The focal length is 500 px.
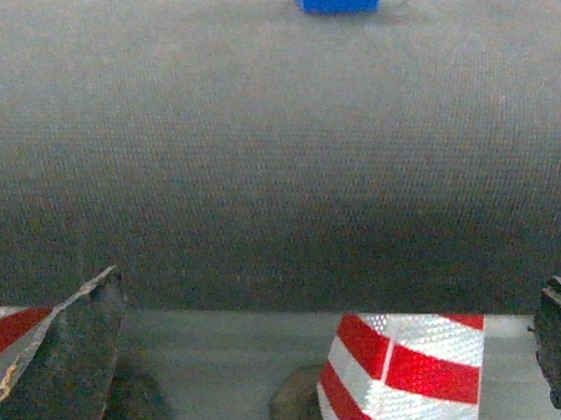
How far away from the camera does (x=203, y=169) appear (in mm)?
173

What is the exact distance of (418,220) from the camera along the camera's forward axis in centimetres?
17.0

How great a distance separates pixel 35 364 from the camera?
7.4 cm

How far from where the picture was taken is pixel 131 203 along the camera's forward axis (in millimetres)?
172

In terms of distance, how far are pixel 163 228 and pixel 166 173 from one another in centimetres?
1.9

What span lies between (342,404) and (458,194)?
2.055 feet

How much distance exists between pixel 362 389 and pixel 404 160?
1.816ft

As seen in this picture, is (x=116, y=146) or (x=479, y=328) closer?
(x=116, y=146)

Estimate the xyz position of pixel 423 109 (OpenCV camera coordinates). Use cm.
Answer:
(5.5, -3.8, 19.0)

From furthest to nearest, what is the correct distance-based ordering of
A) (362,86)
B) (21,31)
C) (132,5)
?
1. (132,5)
2. (21,31)
3. (362,86)

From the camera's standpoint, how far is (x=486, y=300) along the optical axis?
185 mm

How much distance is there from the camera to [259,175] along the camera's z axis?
17.1cm

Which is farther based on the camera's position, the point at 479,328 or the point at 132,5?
the point at 479,328

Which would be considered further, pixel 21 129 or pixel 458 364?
pixel 458 364

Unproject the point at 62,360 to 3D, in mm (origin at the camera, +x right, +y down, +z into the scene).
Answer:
(-34, 24, 81)

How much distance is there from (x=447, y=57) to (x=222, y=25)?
0.402 ft

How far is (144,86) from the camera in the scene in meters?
0.203

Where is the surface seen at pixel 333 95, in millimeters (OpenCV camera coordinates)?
(22, -46, 199)

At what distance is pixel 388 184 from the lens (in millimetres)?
166

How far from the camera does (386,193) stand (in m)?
0.167

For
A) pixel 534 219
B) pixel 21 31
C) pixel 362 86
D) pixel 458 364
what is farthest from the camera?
pixel 458 364

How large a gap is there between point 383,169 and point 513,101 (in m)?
0.071

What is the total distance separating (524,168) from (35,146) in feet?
0.556
